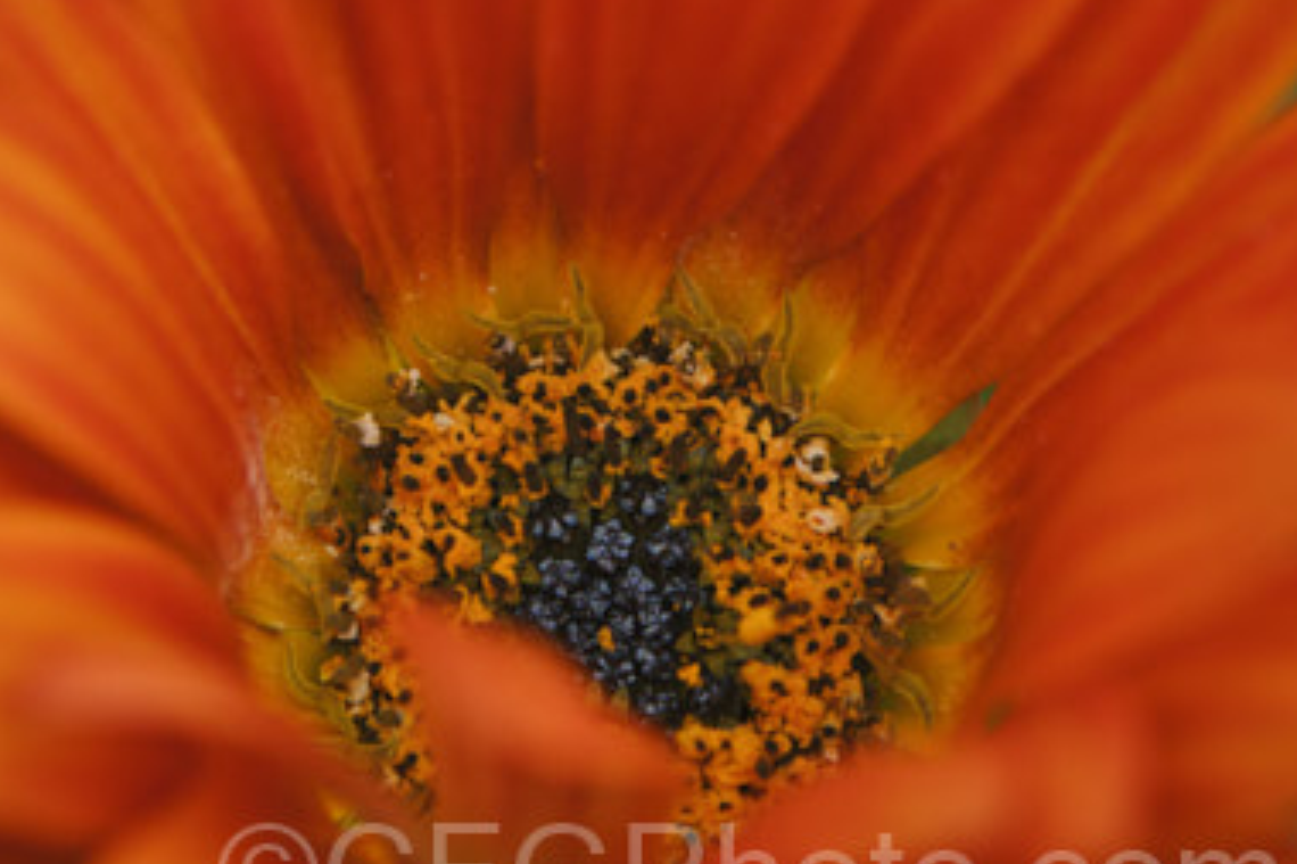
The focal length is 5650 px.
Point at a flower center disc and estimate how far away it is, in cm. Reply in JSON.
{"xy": [626, 551], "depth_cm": 19.1}
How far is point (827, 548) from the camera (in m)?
0.190
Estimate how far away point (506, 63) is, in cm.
17.6
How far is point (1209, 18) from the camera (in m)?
0.164
